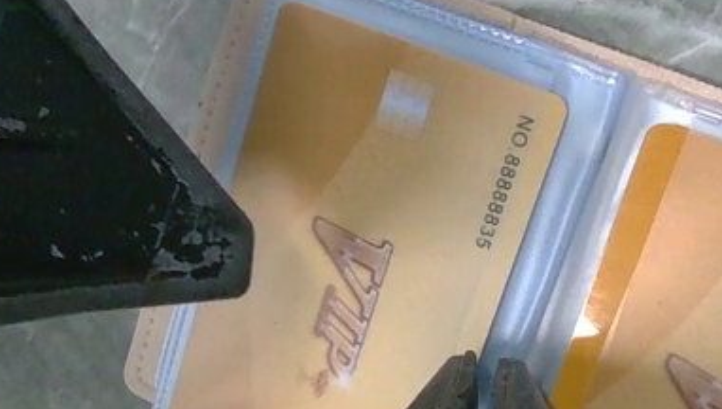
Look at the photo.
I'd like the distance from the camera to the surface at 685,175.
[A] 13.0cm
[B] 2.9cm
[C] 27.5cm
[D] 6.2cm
A
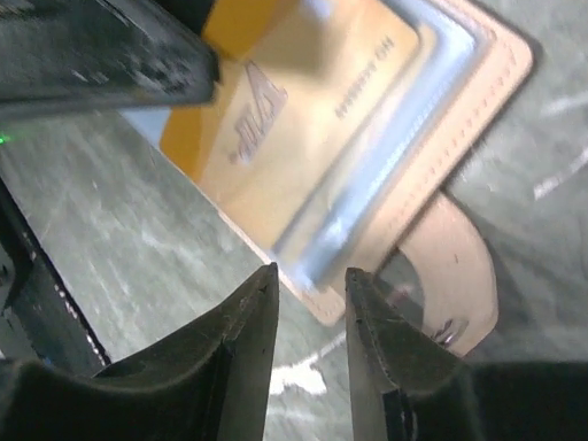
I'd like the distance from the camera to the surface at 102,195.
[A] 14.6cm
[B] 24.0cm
B
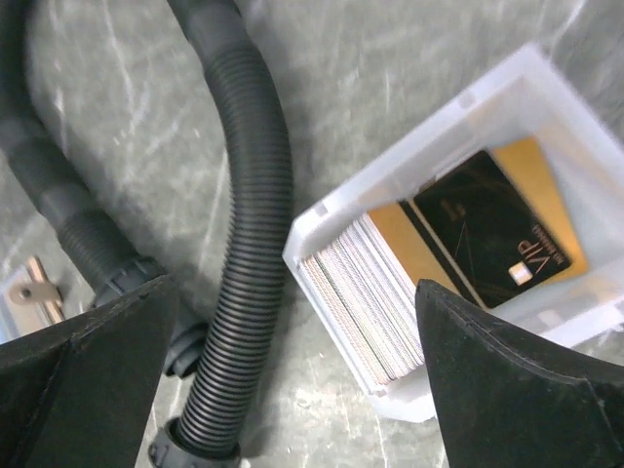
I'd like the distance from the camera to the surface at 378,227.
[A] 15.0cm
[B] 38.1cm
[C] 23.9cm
C
